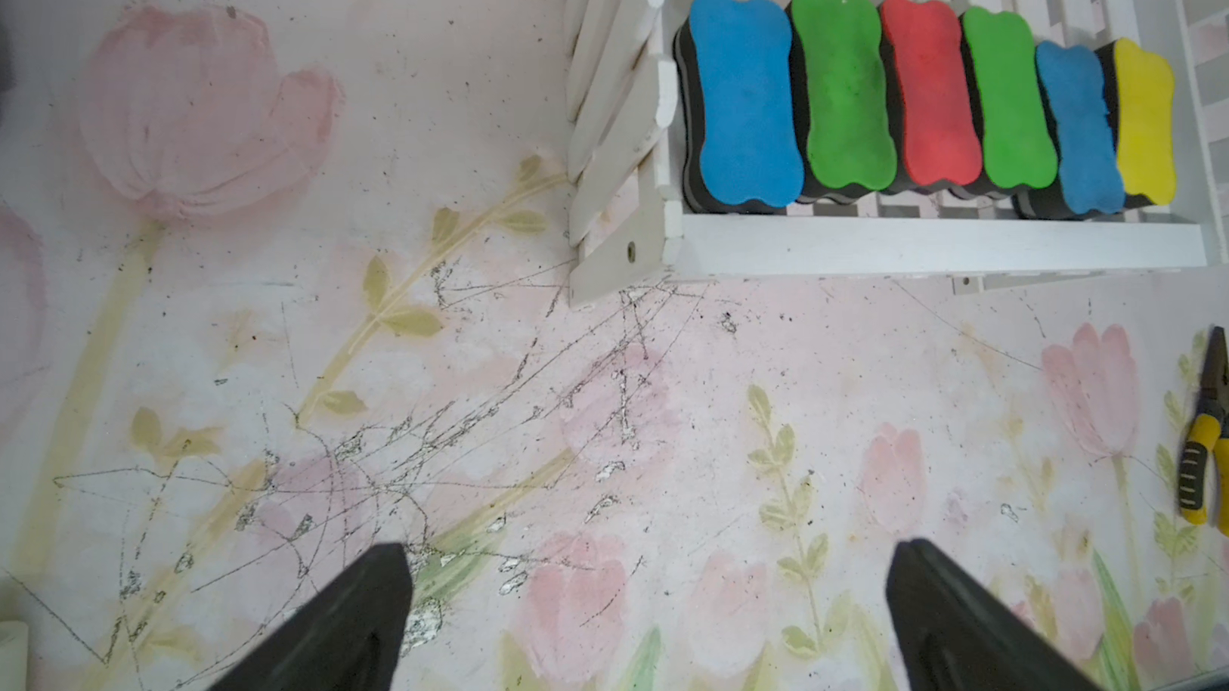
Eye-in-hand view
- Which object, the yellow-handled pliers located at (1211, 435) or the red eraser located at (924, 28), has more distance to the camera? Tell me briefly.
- My answer is the yellow-handled pliers.
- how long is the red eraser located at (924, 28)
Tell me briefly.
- Roughly 2.7 inches.
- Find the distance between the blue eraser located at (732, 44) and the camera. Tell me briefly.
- 6.9 inches, roughly.
